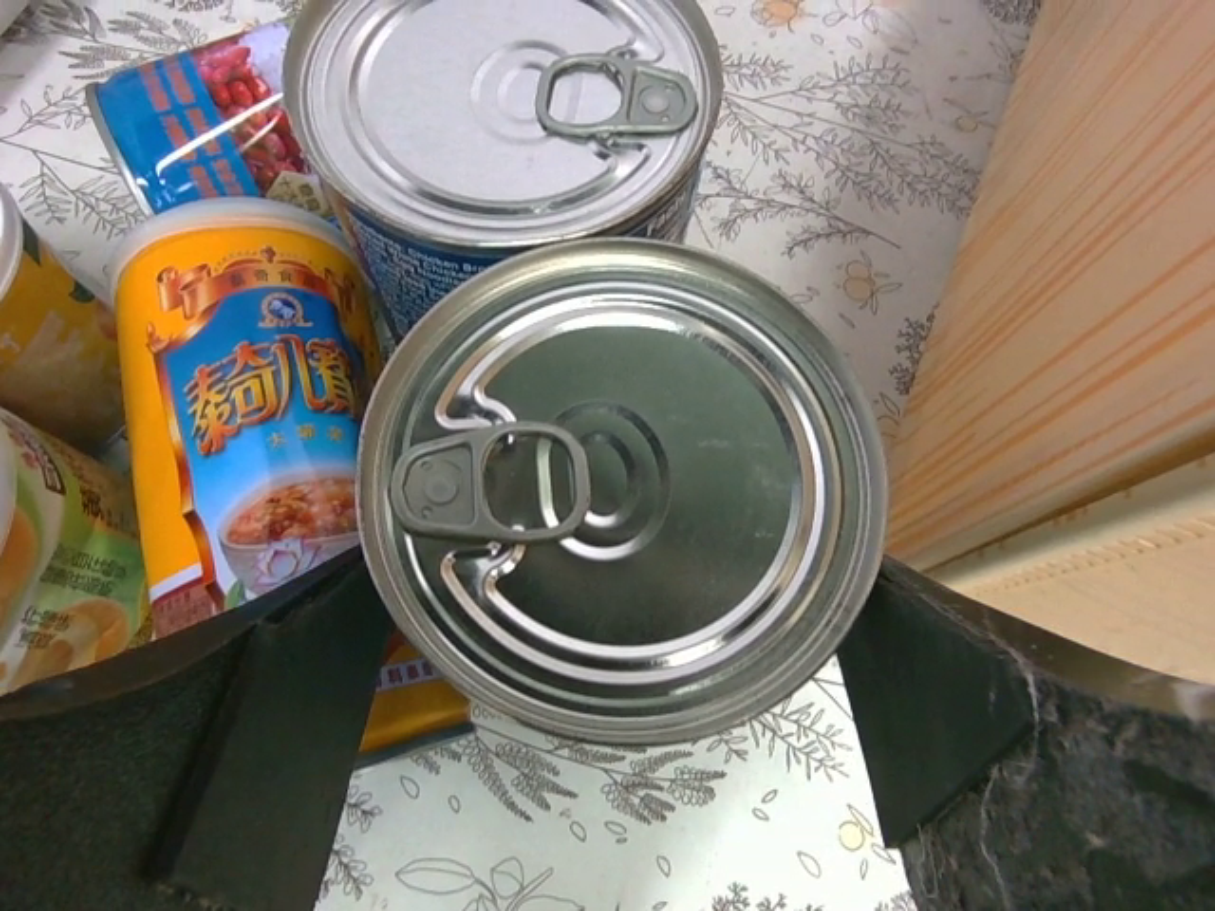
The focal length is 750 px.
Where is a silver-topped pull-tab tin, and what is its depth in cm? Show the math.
Pixel: (655, 95)
Edges: (536, 96), (695, 96)
Size in pixels = 695 - 536 = 159 px
Physical size ≈ 3.2 cm
Distance from the camera = focal length × physical size / size in pixels = 750 × 3.2 / 159 = 15.1 cm
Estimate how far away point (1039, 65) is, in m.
0.26
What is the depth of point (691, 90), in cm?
14.8
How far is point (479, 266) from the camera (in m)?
0.14
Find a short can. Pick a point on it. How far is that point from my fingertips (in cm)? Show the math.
Where the fingertips would meet: pixel (611, 557), depth ≈ 14.9 cm
Short can: pixel (475, 133), depth ≈ 14.3 cm
Forward = object depth - fingertip depth = 14.3 - 14.9 = -0.6 cm
Right of the fingertips ≈ -2.6 cm
Down from the fingertips ≈ -8.3 cm
Straight-line distance = √(forward² + right² + down²) = √((-0.6)² + (-2.6)² + (-8.3)²) = 8.7 cm
